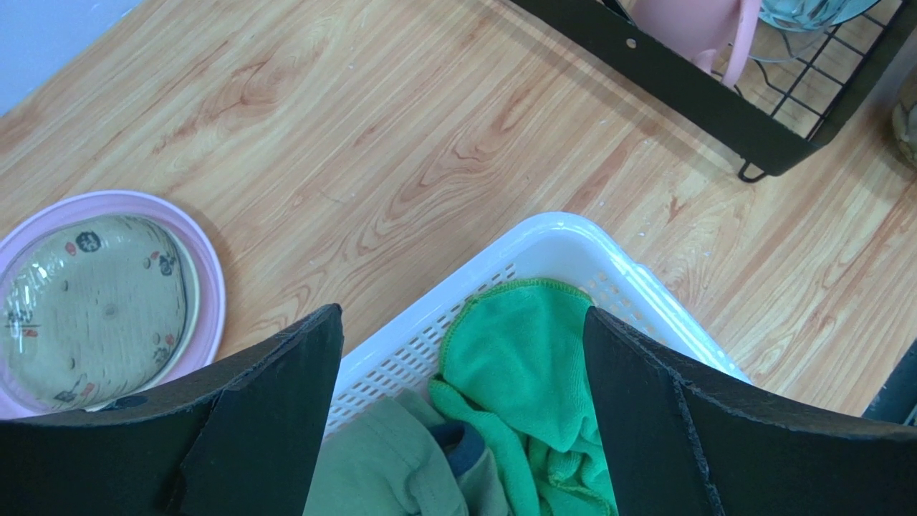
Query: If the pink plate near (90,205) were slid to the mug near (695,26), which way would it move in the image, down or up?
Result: Up
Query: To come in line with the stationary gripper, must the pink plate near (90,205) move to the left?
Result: Nope
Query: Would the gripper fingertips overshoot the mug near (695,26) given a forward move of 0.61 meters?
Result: Yep
